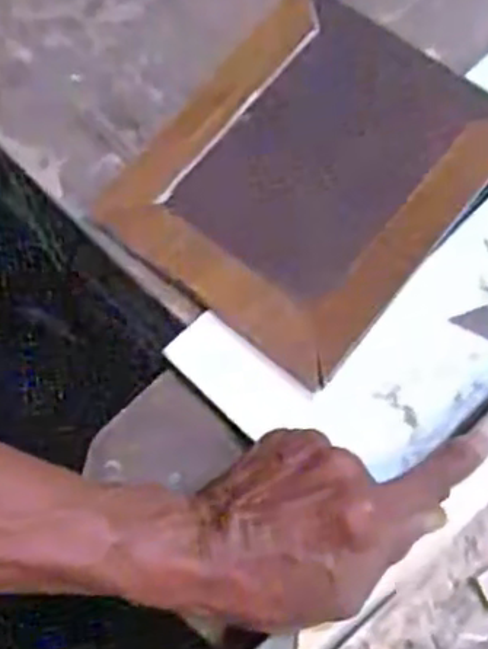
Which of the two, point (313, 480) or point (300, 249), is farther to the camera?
point (300, 249)

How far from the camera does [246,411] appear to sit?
449mm

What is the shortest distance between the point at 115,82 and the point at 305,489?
10.86 inches

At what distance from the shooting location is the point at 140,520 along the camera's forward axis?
336 mm

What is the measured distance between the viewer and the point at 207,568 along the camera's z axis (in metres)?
0.340

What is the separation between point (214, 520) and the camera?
0.353 m

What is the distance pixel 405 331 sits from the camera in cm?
45.6

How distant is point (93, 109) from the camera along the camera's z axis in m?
0.505

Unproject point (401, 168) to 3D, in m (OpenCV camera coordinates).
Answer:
(0.087, -0.084, 0.486)

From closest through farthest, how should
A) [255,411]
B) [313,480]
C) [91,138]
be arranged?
[313,480] < [255,411] < [91,138]

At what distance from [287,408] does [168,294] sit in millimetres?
90

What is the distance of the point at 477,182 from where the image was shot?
48.3cm

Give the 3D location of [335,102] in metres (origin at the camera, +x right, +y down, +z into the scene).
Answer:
(0.052, -0.122, 0.501)

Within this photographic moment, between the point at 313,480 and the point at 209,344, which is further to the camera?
the point at 209,344

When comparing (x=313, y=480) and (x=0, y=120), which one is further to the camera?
(x=0, y=120)

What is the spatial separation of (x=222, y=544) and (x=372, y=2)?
1.104ft

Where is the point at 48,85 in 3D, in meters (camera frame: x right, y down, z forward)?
(-0.109, -0.132, 0.511)

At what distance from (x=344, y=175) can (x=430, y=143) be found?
0.170 feet

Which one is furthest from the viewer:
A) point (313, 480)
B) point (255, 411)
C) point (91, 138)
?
point (91, 138)

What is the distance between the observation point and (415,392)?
1.472 feet

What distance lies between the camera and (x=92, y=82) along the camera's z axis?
20.14 inches

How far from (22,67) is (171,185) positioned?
0.113 meters

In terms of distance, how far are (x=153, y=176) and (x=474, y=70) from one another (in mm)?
194
